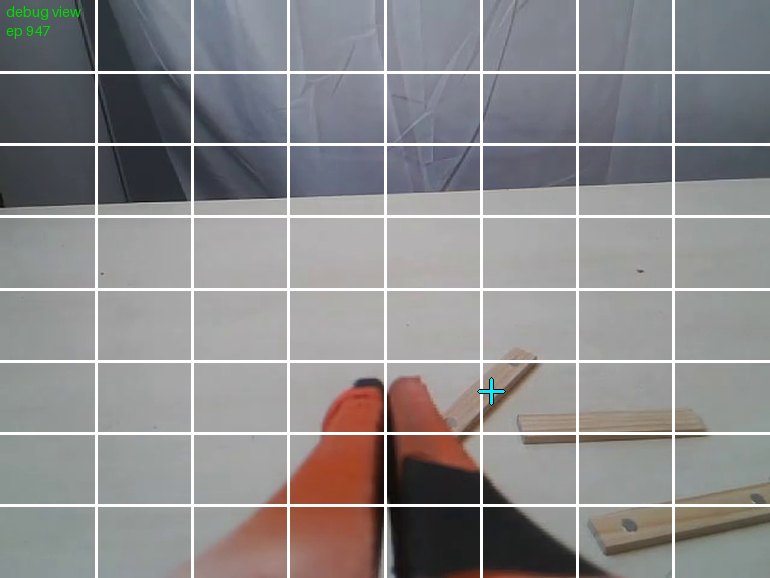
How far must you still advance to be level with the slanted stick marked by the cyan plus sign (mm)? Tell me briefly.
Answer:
Approximately 247 millimeters.
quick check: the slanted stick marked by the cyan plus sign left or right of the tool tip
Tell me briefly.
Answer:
Hmm, right.
